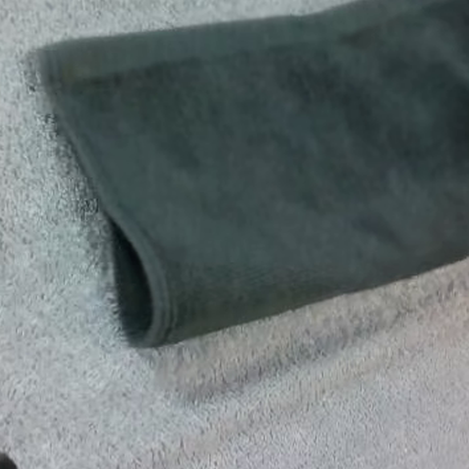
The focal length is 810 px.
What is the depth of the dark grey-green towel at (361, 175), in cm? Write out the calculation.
Actual size ≈ 13.7 cm
Edges: (317, 14), (390, 281)
Size in pixels = √((390 − 317)² + (281 − 14)²) = 277 px
Depth = focal length × actual size / size in pixels = 810 × 13.7 / 277 = 40.1 cm
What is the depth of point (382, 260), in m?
0.396
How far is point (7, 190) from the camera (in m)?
0.310
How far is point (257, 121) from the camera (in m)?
0.370
